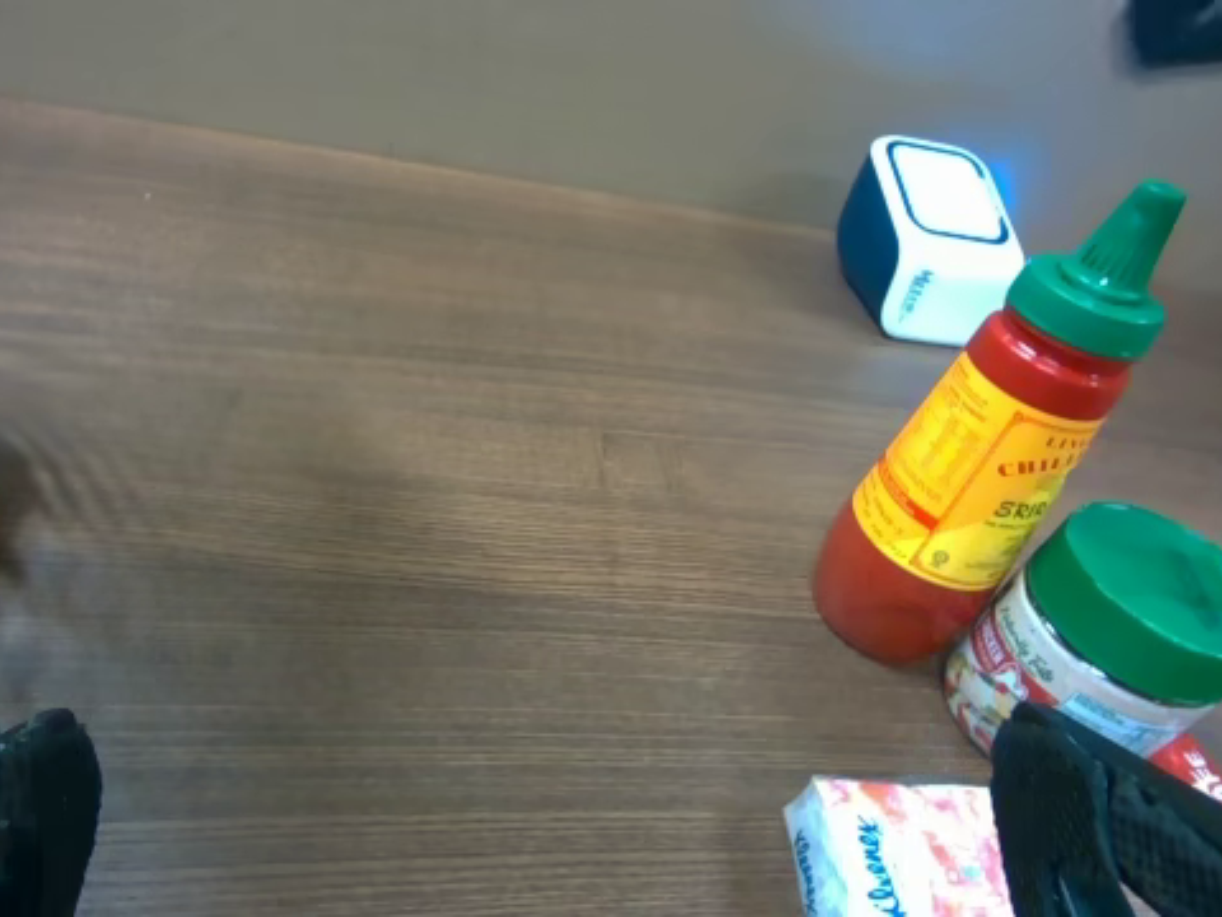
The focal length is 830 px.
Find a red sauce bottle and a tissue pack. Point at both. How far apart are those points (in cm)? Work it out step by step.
Red sauce bottle: pixel (991, 459), depth ≈ 25.9 cm
Tissue pack: pixel (897, 854), depth ≈ 22.8 cm
Gap in the image plane ≈ 11.8 cm
Depth gap = 25.9 - 22.8 = 3.1 cm
Distance = √(gap in the image plane² + depth gap²) = √(11.8² + 3.1²) = 12.2 cm
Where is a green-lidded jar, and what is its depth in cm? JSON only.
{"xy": [1136, 620], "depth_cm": 23.9}
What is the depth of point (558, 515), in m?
0.347
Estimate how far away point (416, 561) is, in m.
0.313
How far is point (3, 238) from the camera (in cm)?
41.8
